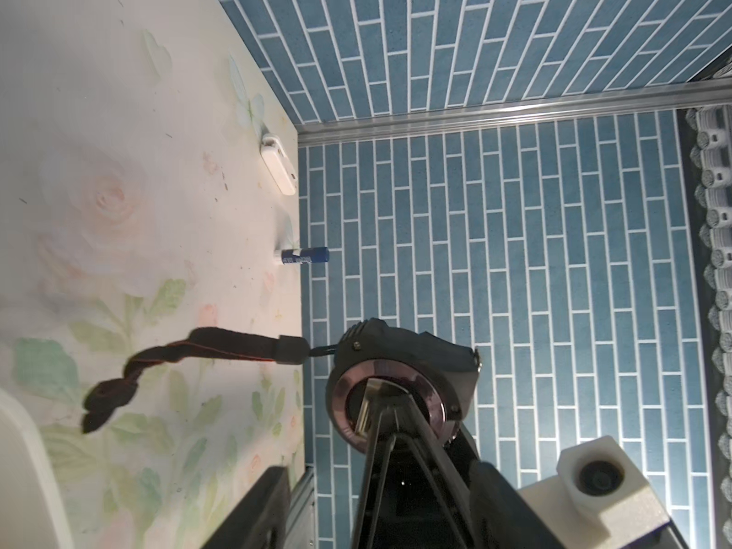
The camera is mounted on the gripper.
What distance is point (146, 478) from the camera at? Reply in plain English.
Point (146, 478) sits 0.269 m from the camera.
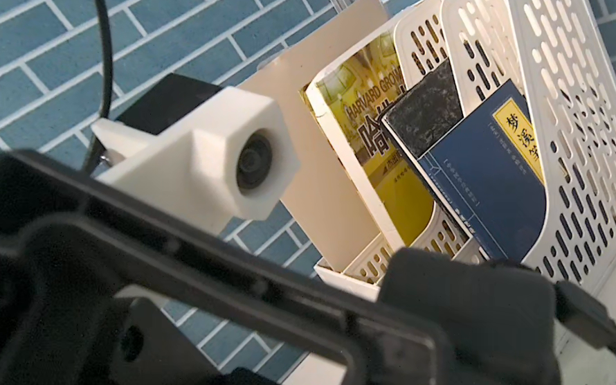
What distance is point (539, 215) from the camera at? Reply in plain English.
Point (539, 215) sits 0.394 m from the camera.
